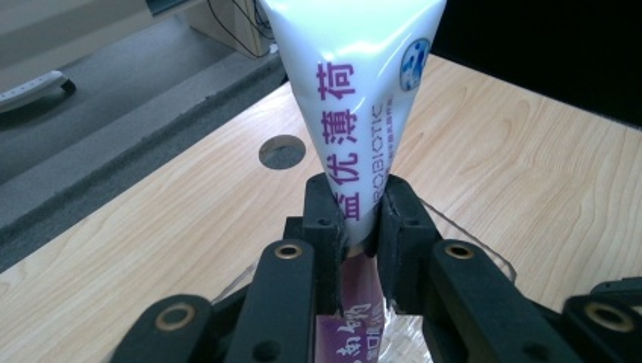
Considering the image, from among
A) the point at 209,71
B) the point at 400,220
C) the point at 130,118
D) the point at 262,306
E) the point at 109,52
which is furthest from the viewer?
the point at 109,52

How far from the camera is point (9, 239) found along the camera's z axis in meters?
1.045

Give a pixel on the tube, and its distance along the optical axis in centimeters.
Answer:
(356, 97), 6.9 centimeters

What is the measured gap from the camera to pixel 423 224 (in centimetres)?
7.7

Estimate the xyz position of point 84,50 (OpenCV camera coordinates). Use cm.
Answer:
(-76.6, -42.4, 105.2)

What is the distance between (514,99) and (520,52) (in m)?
0.902

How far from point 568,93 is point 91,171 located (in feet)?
5.419

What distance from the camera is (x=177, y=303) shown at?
6.0 centimetres

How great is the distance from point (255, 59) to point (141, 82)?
52.6 cm

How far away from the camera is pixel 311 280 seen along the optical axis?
6.3 centimetres

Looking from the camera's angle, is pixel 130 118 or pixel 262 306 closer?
pixel 262 306

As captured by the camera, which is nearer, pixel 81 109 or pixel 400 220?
pixel 400 220

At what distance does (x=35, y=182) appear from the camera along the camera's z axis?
3.803 feet

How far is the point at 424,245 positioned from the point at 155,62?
1828 mm

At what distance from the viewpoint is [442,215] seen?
28.6 cm

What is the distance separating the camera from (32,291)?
0.268 meters

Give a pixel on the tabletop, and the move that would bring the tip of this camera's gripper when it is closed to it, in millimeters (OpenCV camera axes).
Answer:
(529, 174), offset (184, -14, 191)

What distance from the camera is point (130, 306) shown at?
0.835 feet

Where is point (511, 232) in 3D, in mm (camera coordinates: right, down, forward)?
(156, 42, 270)
